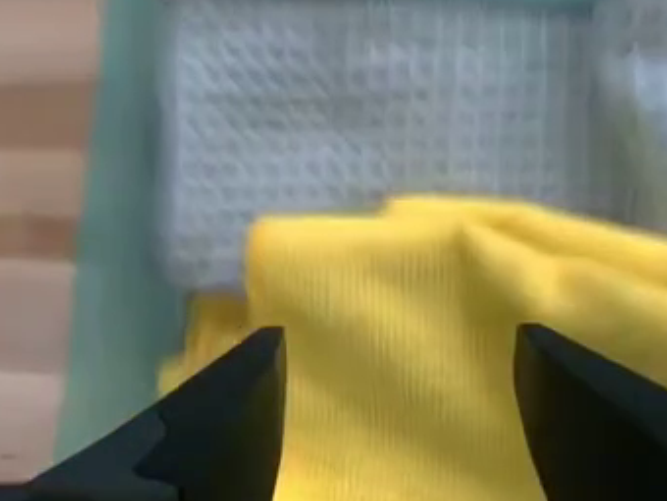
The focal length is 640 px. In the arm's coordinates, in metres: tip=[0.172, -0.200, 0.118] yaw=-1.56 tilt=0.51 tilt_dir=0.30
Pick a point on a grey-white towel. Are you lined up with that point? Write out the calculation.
Grey-white towel: at (375, 95)
Spot straight below the gripper: (421, 345)
Gap right in the picture ≈ -0.014 m
Gap up in the picture ≈ 0.077 m
Picture right, in the arm's axes = (cos(yaw), sin(yaw)) = (cos(-1.56), sin(-1.56)) = (0.011, -1.000)
Picture up, in the arm's axes = (-sin(yaw), cos(yaw)) = (1.000, 0.011)
Move = gap right · picture right + gap up · picture up = -0.014 · (0.011, -1.000) + 0.077 · (1.000, 0.011) = (0.077, 0.015) m
Goal = tip + move = (0.172, -0.200) + (0.077, 0.015) = (0.249, -0.185) m
Length of the move = √(0.077² + 0.015²) = 0.078 m
Lined up (within 0.02 m)? 0.078 ≥ 0.02, so no
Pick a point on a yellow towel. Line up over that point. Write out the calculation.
Yellow towel: at (430, 380)
Spot straight below the gripper: (421, 345)
Gap right in the picture ≈ 0.002 m
Gap up in the picture ≈ -0.008 m
Picture right, in the arm's axes = (cos(yaw), sin(yaw)) = (cos(-1.56), sin(-1.56)) = (0.011, -1.000)
Picture up, in the arm's axes = (-sin(yaw), cos(yaw)) = (1.000, 0.011)
Move = gap right · picture right + gap up · picture up = 0.002 · (0.011, -1.000) + (-0.008) · (1.000, 0.011) = (-0.008, -0.002) m
Goal = tip + move = (0.172, -0.200) + (-0.008, -0.002) = (0.164, -0.202) m
Length of the move = √((-0.008)² + (-0.002)²) = 0.008 m
Lined up to begin with (within 0.02 m)? 0.008 < 0.02, so yes
